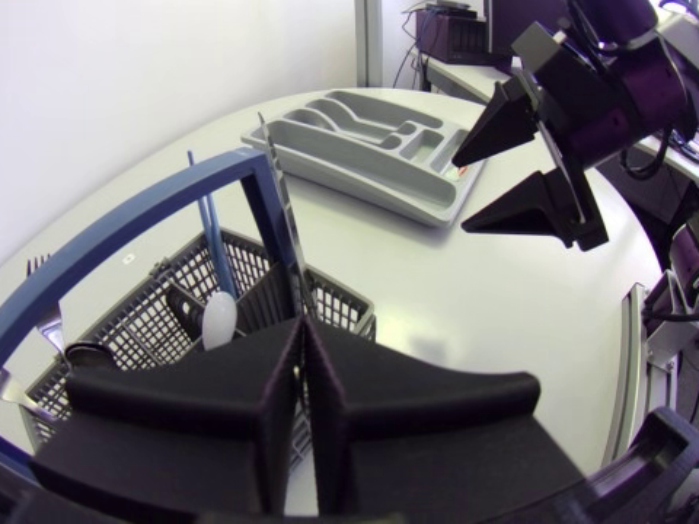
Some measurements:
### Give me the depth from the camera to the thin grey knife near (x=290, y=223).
19.9 cm.

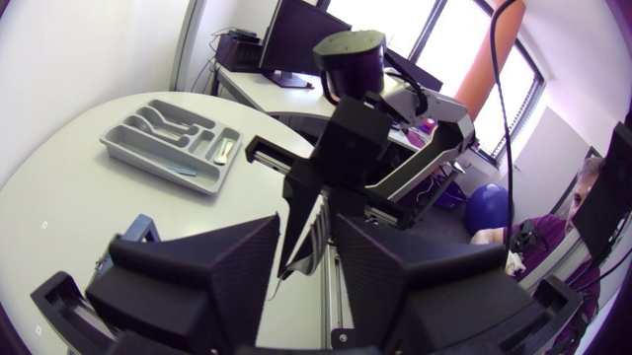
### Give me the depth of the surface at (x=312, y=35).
123.4 cm.

